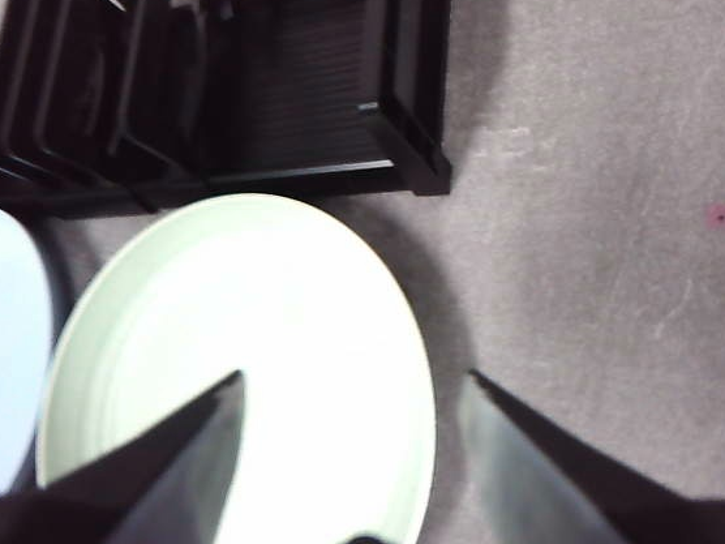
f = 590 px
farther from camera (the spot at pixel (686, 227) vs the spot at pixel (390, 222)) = spot at pixel (390, 222)
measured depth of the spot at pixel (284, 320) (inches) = 10.8
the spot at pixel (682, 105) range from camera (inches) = 8.7
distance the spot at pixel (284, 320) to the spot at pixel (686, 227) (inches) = 6.6
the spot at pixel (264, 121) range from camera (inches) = 11.7
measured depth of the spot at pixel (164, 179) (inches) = 11.5
